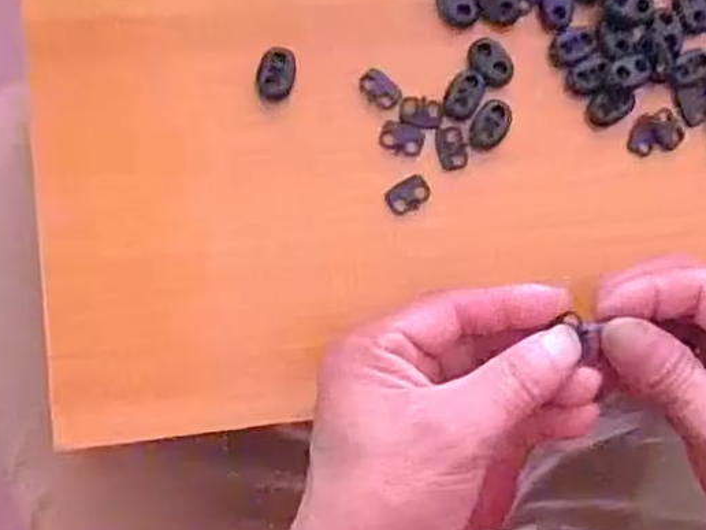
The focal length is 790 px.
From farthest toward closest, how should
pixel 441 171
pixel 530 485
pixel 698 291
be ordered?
pixel 530 485
pixel 441 171
pixel 698 291

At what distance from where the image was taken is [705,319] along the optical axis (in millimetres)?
273

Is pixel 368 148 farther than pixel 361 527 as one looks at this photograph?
Yes

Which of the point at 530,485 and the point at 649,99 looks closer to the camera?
the point at 649,99

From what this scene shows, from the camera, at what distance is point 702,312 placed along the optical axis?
27.4 cm

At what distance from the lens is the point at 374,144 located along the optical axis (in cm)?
33.7

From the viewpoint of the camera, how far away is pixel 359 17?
0.348m

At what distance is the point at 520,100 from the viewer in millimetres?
341

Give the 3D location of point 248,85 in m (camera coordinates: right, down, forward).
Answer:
(-0.043, -0.075, 0.343)

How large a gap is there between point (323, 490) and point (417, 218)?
0.416 ft

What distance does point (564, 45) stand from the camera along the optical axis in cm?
34.0

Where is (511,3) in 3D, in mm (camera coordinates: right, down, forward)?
(69, -113, 341)

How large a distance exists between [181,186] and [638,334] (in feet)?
0.628

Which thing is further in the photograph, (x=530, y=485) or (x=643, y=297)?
(x=530, y=485)

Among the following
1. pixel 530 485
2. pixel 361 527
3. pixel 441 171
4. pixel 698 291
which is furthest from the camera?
pixel 530 485

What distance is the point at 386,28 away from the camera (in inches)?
13.66

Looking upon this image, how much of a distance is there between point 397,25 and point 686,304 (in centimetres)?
17.1

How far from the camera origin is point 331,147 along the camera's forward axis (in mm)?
338

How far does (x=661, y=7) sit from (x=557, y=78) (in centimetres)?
5.6

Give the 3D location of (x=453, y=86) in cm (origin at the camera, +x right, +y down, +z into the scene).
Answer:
(4.3, -7.6, 33.8)

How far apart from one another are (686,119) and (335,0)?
6.39 inches

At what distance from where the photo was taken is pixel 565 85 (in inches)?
13.47

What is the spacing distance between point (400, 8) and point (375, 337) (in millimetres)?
154
